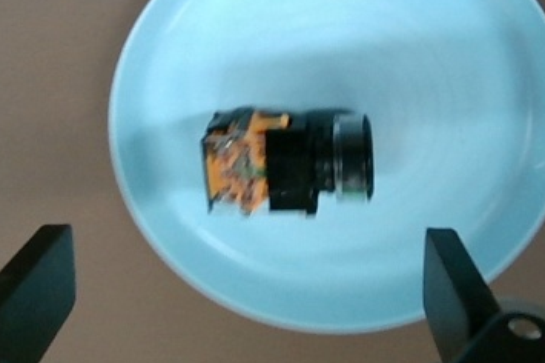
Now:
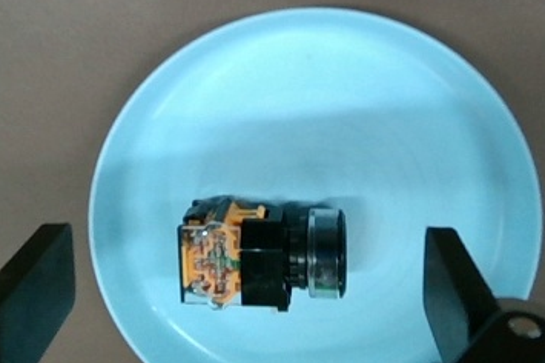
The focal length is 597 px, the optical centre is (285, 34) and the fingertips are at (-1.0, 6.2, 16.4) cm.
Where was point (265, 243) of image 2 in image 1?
[290, 151]
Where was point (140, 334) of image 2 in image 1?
[171, 242]
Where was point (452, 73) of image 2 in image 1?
out of view
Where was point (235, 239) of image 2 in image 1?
[260, 148]
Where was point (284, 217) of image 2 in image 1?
[308, 125]
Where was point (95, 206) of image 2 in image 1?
[116, 123]
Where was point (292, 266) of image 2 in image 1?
[319, 172]
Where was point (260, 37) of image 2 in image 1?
out of view
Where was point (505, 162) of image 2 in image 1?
[535, 61]
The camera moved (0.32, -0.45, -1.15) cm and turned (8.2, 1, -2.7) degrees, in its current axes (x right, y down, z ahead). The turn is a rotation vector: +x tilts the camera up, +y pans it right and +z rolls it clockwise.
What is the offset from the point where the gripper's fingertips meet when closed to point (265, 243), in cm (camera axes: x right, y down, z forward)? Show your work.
Match in image 1: (290, 151)
Lens distortion: small
Corrected for the turn = (290, 151) rotated by (-8.2, -1, 2.7) degrees = (272, 243)
Parallax in x = 272 − 265 = 7 px, too small to triangulate
Estimated depth ≈ 23.3 cm
Right of the camera = (x − centre x) × depth / focal length = (265 − 285) × 23.3 / 597 = -0.8 cm
Down from the camera = (y − centre y) × depth / focal length = (243 − 34) × 23.3 / 597 = 8.2 cm
Offset = (right, down, depth) − fingertips = (-0.8, 8.2, 23.3) − (-1.0, 6.2, 16.4) = (0.2, 2.0, 6.9) cm
Is that point where the fingertips would close? no
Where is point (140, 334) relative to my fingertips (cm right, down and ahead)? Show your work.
Match in image 1: (171, 242)
Lens distortion: small
Corrected for the turn = (171, 242) rotated by (-8.2, -1, 2.7) degrees = (140, 338)
Parallax in y = 338 − 334 = 4 px, too small to triangulate
Estimated depth ≈ 25.4 cm
Right of the camera = (x − centre x) × depth / focal length = (140 − 285) × 25.4 / 597 = -6.2 cm
Down from the camera = (y − centre y) × depth / focal length = (334 − 34) × 25.4 / 597 = 12.8 cm
Offset = (right, down, depth) − fingertips = (-6.2, 12.8, 25.4) − (-1.0, 6.2, 16.4) = (-5.2, 6.6, 9.0) cm
Is that point where the fingertips would close? no
